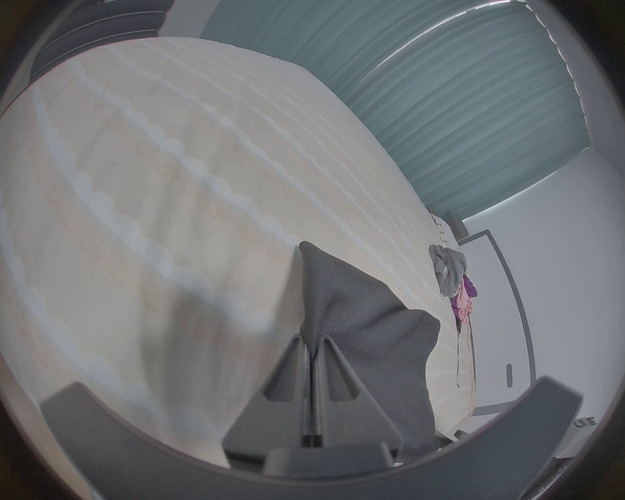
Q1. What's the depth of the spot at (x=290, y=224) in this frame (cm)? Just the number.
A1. 16.1

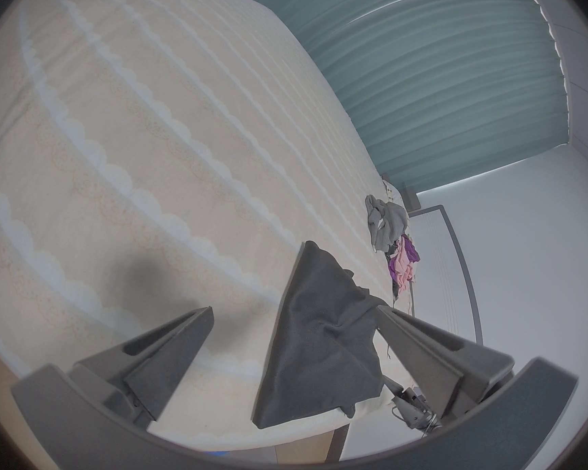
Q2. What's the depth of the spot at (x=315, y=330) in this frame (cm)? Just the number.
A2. 19.7

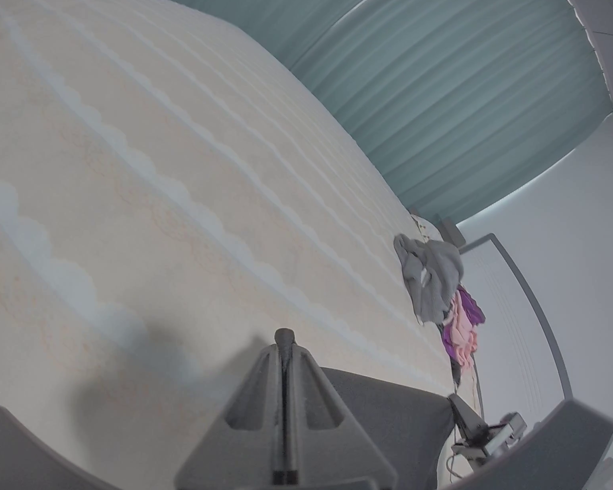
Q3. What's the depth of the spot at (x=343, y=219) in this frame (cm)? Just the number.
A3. 29.4

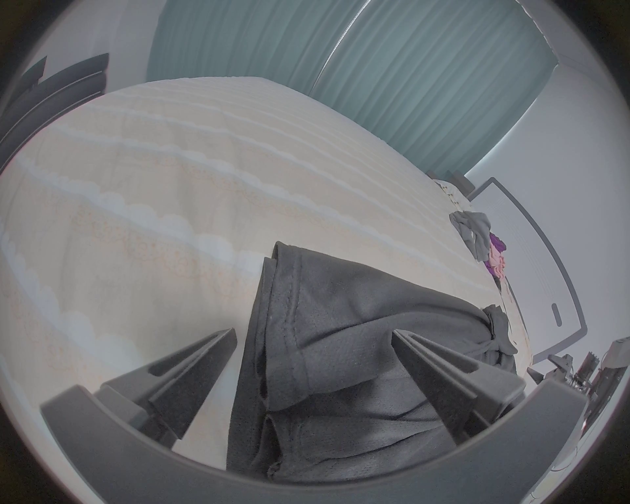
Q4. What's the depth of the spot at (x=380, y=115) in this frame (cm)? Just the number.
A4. 111.1

